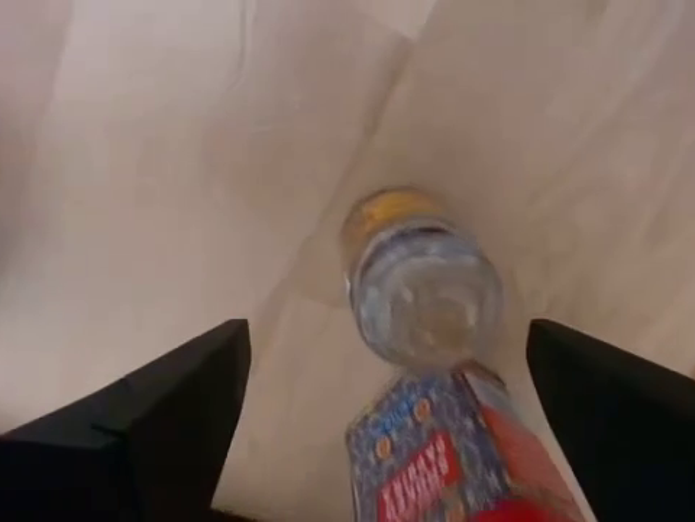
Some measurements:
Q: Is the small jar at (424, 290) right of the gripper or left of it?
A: Going by the photo, right.
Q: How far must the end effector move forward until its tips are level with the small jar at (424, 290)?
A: Roughly 13 mm.
